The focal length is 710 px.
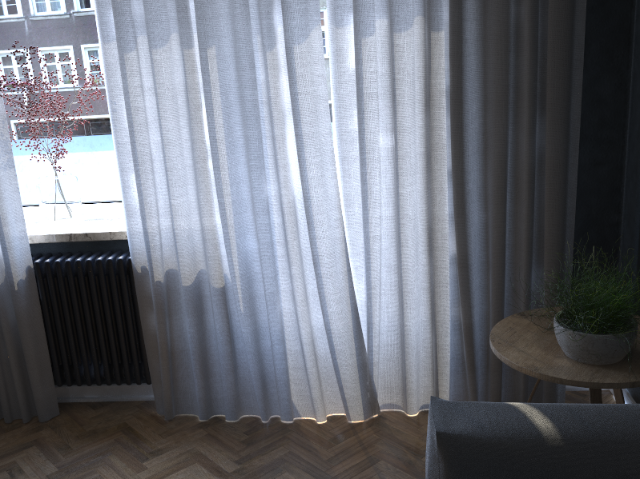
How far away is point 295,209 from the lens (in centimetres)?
285

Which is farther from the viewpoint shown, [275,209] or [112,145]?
[112,145]

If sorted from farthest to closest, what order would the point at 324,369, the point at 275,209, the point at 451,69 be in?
the point at 324,369 → the point at 275,209 → the point at 451,69

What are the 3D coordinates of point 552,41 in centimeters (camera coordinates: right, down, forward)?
(84, -72, 260)

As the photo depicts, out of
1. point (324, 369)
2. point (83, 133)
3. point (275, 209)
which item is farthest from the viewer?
point (83, 133)

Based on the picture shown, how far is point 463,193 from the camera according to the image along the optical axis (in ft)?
9.09

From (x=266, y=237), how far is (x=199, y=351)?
1.98 feet

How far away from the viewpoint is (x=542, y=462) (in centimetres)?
178

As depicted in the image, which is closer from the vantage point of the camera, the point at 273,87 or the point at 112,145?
the point at 273,87

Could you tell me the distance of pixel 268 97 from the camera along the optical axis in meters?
2.71

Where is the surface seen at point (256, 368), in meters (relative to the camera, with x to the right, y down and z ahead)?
(-0.27, 0.55, 3.01)

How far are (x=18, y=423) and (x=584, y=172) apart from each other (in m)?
2.71

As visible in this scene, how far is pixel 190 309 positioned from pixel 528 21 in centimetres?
173

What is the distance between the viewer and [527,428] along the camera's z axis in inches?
71.7

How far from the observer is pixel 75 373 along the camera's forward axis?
317 cm

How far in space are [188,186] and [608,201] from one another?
1.73 m

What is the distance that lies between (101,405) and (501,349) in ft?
6.51

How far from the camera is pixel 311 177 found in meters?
2.77

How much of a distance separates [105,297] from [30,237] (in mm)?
436

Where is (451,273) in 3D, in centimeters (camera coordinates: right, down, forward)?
(54, 14, 291)

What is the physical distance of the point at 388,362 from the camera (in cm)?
304

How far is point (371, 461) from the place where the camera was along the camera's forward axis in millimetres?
2733

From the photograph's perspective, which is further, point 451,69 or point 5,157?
point 5,157
